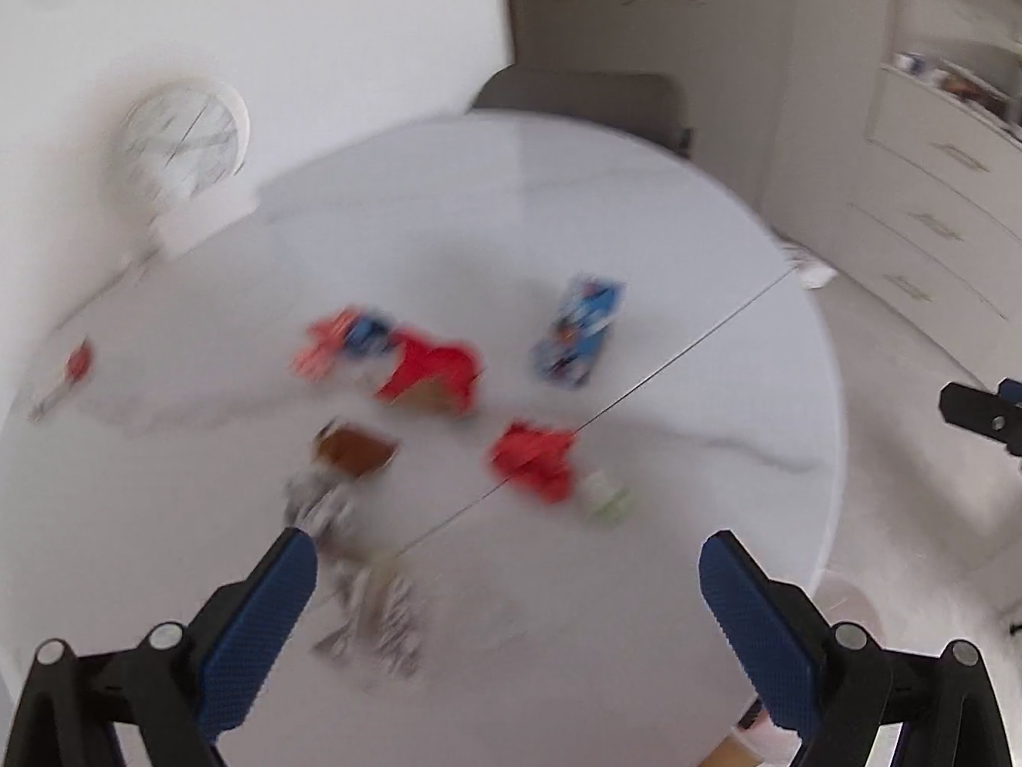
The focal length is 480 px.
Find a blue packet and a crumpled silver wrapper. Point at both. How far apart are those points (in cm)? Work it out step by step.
Blue packet: at (578, 328), depth ≈ 39.7 cm
Crumpled silver wrapper: at (362, 595), depth ≈ 30.8 cm
Gap in the image plane ≈ 25.8 cm
Depth gap = 39.7 - 30.8 = 8.9 cm
Straight-line distance = sqrt(gap in the image plane^2 + depth gap^2) = sqrt(25.8^2 + 8.9^2) = 27.3 cm
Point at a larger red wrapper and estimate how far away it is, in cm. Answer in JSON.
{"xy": [424, 371], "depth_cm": 39.1}
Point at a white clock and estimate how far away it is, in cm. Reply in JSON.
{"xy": [184, 135], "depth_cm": 56.1}
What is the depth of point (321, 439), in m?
0.385
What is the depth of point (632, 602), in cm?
29.0
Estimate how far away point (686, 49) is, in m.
1.496
